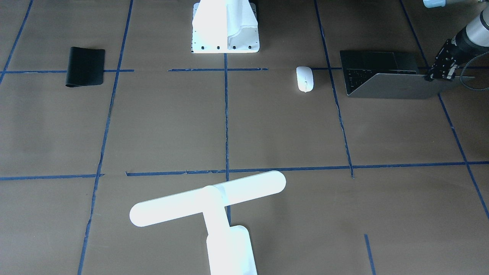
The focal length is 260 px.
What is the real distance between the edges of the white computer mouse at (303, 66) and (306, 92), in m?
0.11
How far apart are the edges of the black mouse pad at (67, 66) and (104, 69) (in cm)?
13.2
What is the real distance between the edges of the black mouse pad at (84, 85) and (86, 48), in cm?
15.9
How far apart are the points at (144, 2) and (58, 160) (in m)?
0.73
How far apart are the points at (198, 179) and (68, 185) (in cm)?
38.7
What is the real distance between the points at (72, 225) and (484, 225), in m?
1.22
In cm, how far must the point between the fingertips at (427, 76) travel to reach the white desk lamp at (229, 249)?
75.5
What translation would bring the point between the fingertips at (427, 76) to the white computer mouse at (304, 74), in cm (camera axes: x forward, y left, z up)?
19.8, 31.6, 5.6
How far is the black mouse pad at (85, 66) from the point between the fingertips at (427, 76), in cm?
114.1
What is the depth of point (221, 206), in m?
0.45
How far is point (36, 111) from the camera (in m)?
0.89
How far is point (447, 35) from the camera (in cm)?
112.7
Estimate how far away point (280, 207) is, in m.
0.80
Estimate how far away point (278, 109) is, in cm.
93.4
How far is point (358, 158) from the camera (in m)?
0.88
